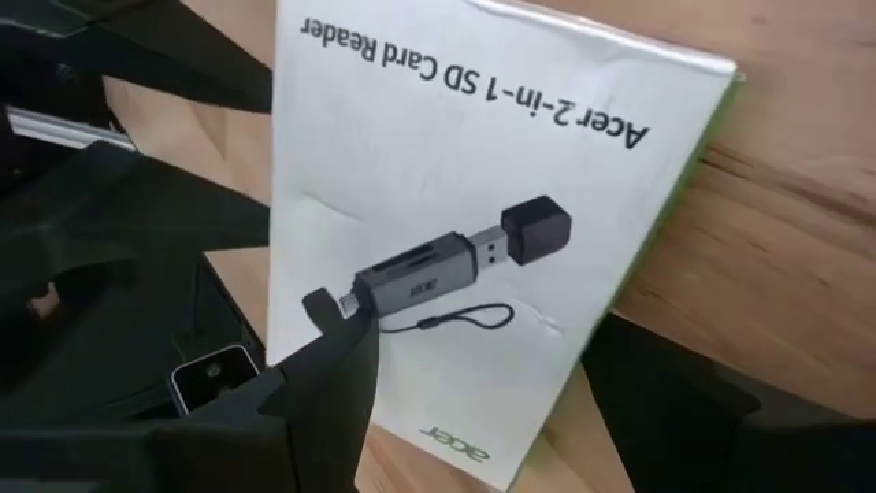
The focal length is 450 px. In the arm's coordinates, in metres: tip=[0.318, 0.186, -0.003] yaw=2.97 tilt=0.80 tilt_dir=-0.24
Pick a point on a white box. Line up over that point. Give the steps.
White box: at (466, 260)
Where the gripper would land: (490, 324)
Offset right in the image ≈ 0.003 m
Offset up in the image ≈ 0.020 m
Image right, in the arm's axes = (cos(yaw), sin(yaw)) = (cos(2.97), sin(2.97)) = (-0.985, 0.171)
Image up, in the arm's axes = (-sin(yaw), cos(yaw)) = (-0.171, -0.985)
Move = offset right · image right + offset up · image up = 0.003 · (-0.985, 0.171) + 0.020 · (-0.171, -0.985) = (-0.006, -0.019) m
New position = tip + move = (0.318, 0.186) + (-0.006, -0.019) = (0.312, 0.167) m
Distance to move = √((-0.006)² + (-0.019)²) = 0.01992 m
Already lined up (within 0.02 m)? 0.01992 < 0.02, so yes
